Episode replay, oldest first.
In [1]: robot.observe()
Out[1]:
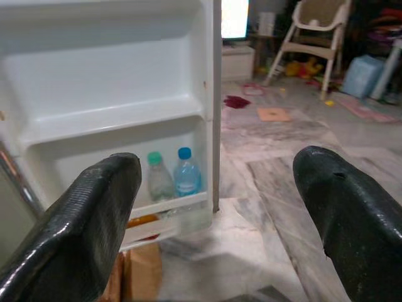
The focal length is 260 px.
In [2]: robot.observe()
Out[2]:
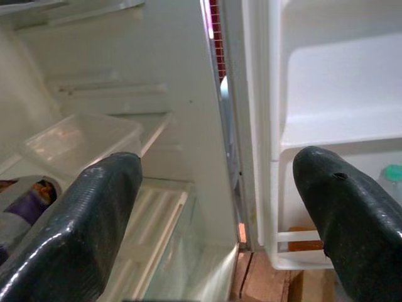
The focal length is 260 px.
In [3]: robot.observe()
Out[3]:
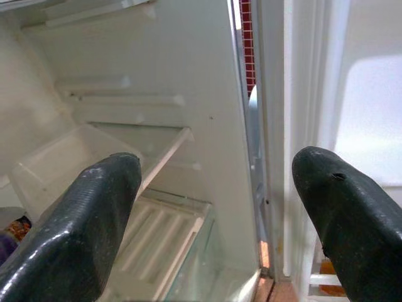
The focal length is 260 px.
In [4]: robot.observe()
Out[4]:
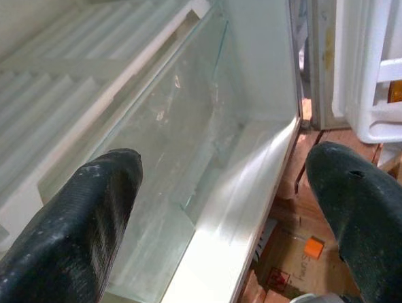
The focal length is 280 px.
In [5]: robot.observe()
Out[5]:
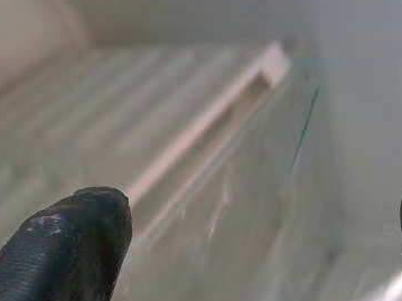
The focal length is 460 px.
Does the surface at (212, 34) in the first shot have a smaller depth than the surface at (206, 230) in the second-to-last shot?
No.
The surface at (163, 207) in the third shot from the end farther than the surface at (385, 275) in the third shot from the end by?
About 45.3 centimeters.
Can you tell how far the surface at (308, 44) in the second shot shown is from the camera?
About 35.3 centimeters.
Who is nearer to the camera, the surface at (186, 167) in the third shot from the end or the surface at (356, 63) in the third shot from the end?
The surface at (356, 63) in the third shot from the end.
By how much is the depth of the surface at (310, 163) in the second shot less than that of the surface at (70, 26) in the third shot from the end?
26.1 centimeters.
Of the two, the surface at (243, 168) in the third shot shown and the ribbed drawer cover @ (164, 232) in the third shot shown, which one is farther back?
The ribbed drawer cover @ (164, 232) in the third shot shown.
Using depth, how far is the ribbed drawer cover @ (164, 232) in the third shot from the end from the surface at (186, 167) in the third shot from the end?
About 12.9 centimeters.
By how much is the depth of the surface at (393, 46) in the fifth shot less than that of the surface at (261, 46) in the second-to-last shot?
7.5 centimeters.
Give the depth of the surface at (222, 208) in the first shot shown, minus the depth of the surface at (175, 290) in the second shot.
56.4 centimeters.
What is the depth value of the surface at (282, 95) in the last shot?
About 31.8 centimeters.
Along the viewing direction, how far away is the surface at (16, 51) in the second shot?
About 45.1 centimeters.
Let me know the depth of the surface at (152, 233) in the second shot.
About 47.3 centimeters.
